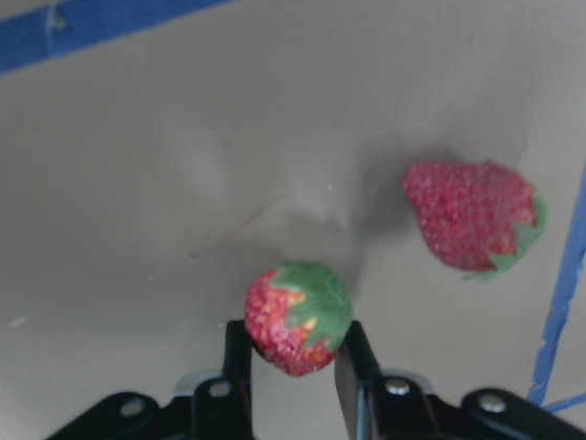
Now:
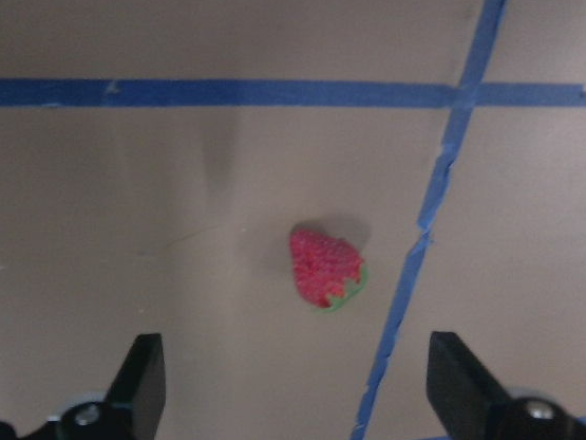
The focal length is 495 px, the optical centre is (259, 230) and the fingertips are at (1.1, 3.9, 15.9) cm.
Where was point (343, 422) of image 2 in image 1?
[516, 386]
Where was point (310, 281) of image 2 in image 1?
[457, 241]
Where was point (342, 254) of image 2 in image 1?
[500, 187]
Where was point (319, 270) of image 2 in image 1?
[467, 220]
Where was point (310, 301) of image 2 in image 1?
[462, 269]
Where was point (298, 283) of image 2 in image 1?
[435, 247]
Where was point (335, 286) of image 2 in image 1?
[499, 238]
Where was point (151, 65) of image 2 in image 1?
out of view
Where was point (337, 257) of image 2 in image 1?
[493, 194]
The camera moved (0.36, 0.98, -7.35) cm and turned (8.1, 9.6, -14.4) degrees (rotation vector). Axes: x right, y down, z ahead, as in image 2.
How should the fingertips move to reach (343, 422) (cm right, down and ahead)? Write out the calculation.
Match in image 1: (516, 386)
Lens distortion: small
Corrected for the turn = (516, 386) rotated by (-8.1, -9.6, 14.4) degrees = (377, 504)
Parallax in y = 504 − 422 = 82 px
Pixels from centre = 504 − 230 = 274 px
Depth = (focal length × move down − pixels from centre × move ahead) / parallax = (495 × 0.98 − 274 × (-7.35)) / 82 = (485.1 − (-2013.9)) / 82 = 2499 / 82 = 30.5 cm
Right of the camera = (x − centre x) × depth / focal length = (343 − 259) × 30.5 / 495 = 5.2 cm
Down from the camera = (y − centre y) × depth / focal length = (422 − 230) × 30.5 / 495 = 11.8 cm
From the fingertips = (right, down, depth) − fingertips = (5.2, 11.8, 30.5) − (1.1, 3.9, 15.9) = (4.1, 7.9, 14.6) cm
Between the fingers? no
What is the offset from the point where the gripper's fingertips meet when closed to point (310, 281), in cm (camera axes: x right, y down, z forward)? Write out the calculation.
Match in image 1: (457, 241)
Lens distortion: small
Corrected for the turn = (457, 241) rotated by (-8.1, -9.6, 14.4) degrees = (352, 346)
Parallax in y = 346 − 281 = 65 px
Pixels from centre = 346 − 230 = 116 px
Depth = (focal length × move down − pixels from centre × move ahead) / parallax = (495 × 0.98 − 116 × (-7.35)) / 65 = (485.1 − (-852.6)) / 65 = 1337.7 / 65 = 20.6 cm
Right of the camera = (x − centre x) × depth / focal length = (310 − 259) × 20.6 / 495 = 2.1 cm
Down from the camera = (y − centre y) × depth / focal length = (281 − 230) × 20.6 / 495 = 2.1 cm
From the fingertips = (right, down, depth) − fingertips = (2.1, 2.1, 20.6) − (1.1, 3.9, 15.9) = (1.0, -1.8, 4.7) cm
Between the fingers? no
